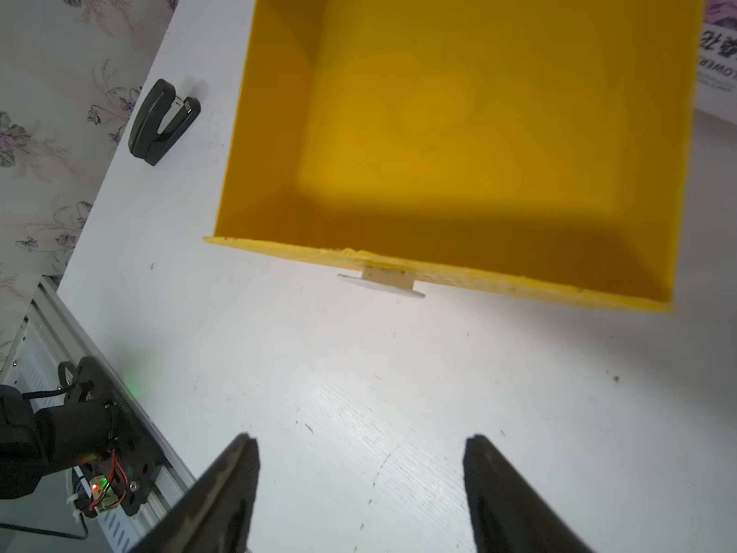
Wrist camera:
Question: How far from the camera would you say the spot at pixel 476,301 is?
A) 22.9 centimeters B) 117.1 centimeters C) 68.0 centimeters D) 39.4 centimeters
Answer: A

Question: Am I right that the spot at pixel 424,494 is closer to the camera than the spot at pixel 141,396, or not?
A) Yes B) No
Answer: A

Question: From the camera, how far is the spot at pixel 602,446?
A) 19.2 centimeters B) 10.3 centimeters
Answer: A

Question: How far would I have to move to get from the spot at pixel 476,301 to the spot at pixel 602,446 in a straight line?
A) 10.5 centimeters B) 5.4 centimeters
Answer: A

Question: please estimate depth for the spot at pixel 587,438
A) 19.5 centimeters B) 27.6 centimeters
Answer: A

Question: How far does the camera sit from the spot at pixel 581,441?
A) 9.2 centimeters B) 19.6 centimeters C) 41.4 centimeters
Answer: B

